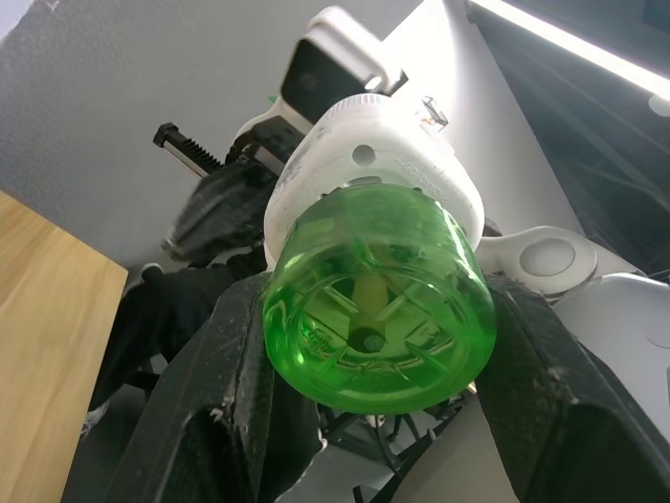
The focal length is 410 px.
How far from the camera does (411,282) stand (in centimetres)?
7.0

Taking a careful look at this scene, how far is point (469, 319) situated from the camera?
7.2cm

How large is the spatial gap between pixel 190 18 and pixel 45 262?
1.394 feet

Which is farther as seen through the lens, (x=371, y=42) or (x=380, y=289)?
(x=371, y=42)

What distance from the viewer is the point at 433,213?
0.085m

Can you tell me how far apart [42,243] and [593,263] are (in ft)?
1.810

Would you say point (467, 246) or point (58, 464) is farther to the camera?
point (58, 464)

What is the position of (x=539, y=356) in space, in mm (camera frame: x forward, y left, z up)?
(64, -33, -17)

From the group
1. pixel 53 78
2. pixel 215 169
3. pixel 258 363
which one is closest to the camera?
pixel 258 363

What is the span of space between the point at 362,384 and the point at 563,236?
0.282 m

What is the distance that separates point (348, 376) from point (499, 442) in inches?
1.21

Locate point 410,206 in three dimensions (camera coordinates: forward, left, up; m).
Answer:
(0.083, -0.016, 0.008)

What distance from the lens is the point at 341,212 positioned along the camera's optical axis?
8.2 centimetres

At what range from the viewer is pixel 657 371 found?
0.213 metres

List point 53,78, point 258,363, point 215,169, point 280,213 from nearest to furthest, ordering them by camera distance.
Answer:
point 258,363
point 280,213
point 215,169
point 53,78

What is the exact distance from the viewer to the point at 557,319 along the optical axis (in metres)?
0.071

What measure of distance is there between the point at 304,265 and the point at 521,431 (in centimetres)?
4.6

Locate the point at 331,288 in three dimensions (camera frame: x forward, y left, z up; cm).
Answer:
(7.2, 0.0, -0.7)

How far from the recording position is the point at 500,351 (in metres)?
0.075

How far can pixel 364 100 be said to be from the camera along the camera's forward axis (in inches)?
4.68

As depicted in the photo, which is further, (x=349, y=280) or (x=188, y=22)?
(x=188, y=22)

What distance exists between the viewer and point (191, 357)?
0.066m

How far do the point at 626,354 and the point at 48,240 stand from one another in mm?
570
